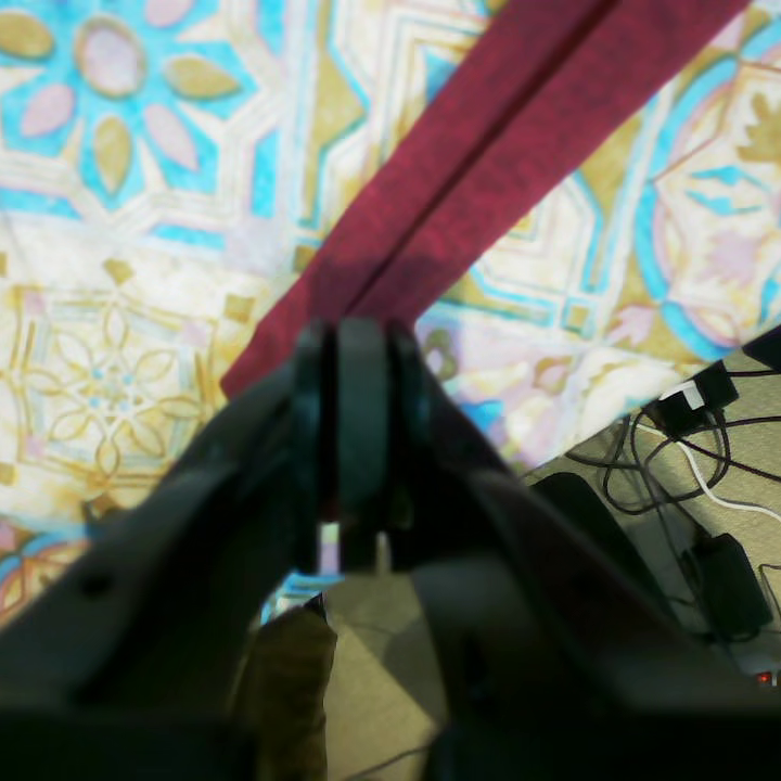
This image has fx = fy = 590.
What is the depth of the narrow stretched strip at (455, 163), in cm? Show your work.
Real span ≈ 3.5 cm
Endpoints: (416, 122), (513, 224)
Span in the image = √((513 − 416)² + (224 − 122)²) = 141 px
Depth = focal length × real span ÷ span in the image = 590 × 3.5 ÷ 141 = 14.6 cm
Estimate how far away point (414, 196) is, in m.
0.146
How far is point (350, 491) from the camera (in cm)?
9.5
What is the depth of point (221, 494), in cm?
7.7
